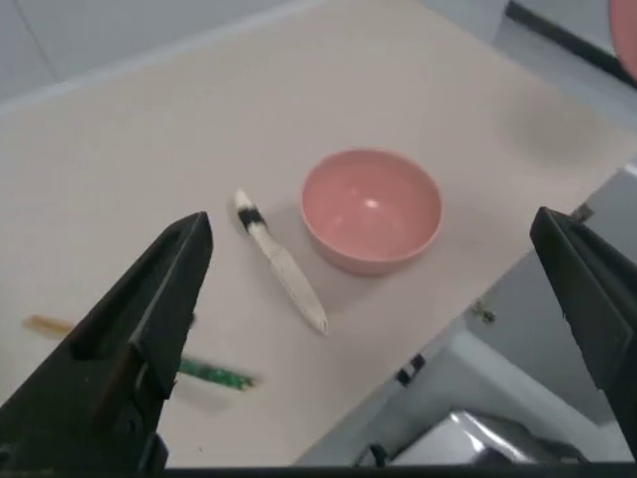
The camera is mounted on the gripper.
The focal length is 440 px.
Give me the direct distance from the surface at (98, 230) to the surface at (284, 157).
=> 24.1 cm.
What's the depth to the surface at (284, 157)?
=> 58.7 cm.
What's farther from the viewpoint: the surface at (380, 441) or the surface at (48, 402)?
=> The surface at (380, 441).
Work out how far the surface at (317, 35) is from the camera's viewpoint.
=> 78.9 cm.
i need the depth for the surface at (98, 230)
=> 50.4 cm.
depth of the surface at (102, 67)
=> 66.1 cm.
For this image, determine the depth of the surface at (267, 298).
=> 45.7 cm.
